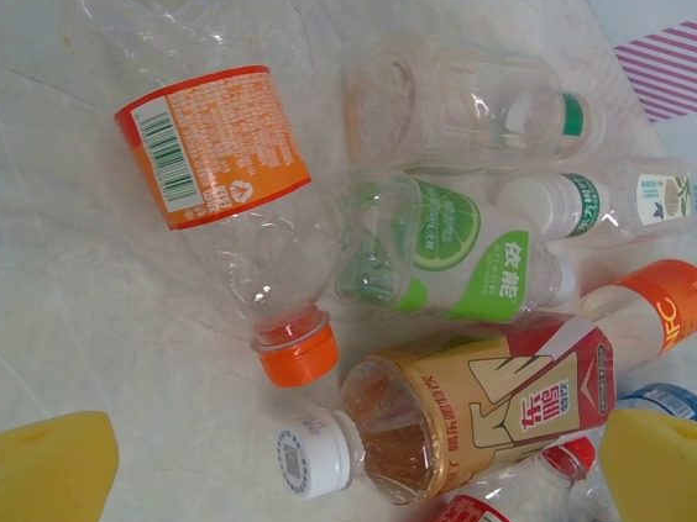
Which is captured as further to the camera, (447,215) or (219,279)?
(447,215)

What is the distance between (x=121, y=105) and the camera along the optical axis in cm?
14.9

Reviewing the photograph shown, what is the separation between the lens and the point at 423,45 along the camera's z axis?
0.202m

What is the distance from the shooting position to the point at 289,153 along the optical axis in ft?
0.525

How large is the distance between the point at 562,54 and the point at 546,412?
0.259 meters

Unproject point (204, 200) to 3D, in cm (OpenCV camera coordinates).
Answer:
(-4.4, -1.8, 14.7)

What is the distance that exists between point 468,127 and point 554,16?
192 millimetres

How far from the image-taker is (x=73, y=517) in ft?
0.266

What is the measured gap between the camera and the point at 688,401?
35.0 centimetres

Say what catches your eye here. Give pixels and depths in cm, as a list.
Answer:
- green-labelled bottle [459,249]: 20.4 cm
- gold-and-red labelled bottle [508,401]: 21.0 cm
- orange-labelled bottle [219,153]: 14.4 cm

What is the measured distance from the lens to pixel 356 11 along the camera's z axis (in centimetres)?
24.2

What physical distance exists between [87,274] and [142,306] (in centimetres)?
2.3

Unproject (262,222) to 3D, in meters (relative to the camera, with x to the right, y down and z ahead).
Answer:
(-0.027, -0.012, 0.154)

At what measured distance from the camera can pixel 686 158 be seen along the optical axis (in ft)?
1.496

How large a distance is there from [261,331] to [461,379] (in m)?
0.087

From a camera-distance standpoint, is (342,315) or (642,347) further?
(642,347)

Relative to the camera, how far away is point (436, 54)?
202mm

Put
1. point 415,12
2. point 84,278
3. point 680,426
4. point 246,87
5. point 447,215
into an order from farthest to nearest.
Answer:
point 415,12, point 447,215, point 84,278, point 246,87, point 680,426
